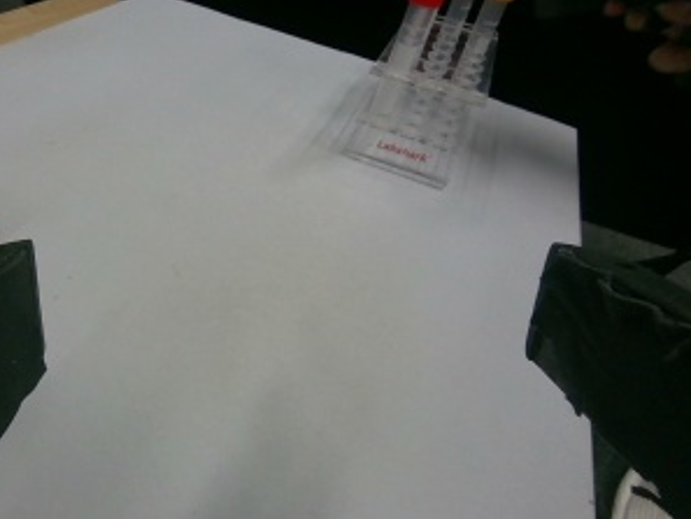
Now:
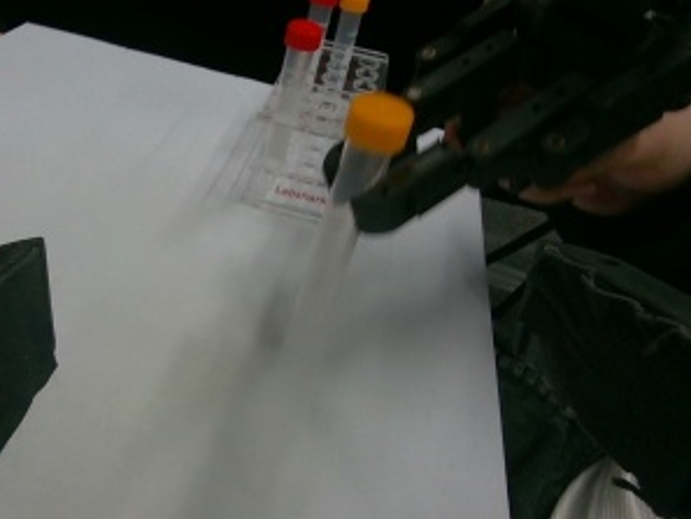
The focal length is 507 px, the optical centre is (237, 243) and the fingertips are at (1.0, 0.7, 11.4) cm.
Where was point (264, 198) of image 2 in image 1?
[365, 152]
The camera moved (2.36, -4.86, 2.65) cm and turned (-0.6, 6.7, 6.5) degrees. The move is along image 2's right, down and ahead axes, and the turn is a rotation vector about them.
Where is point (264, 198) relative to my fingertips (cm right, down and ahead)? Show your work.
In image 1: (365, 152)
Lens distortion: small
With the camera's turn undone = (365, 152) rotated by (0.6, -6.7, -6.5) degrees = (293, 138)
Parallax in y = 138 − 198 = -60 px
Pixels from centre = 138 − 243 = -105 px
Depth = (focal length × move down − pixels from centre × move ahead) / parallax = (507 × (-4.86) − (-105) × 2.65) / (-60) = (-2464.02 − (-278.25)) / (-60) = -2185.77 / (-60) = 36.4 cm
Right of the camera = (x − centre x) × depth / focal length = (264 − 237) × 36.4 / 507 = 1.9 cm
Down from the camera = (y − centre y) × depth / focal length = (198 − 243) × 36.4 / 507 = -3.2 cm
Offset = (right, down, depth) − fingertips = (1.9, -3.2, 36.4) − (1.0, 0.7, 11.4) = (0.9, -3.9, 25.0) cm
Between the fingers? no
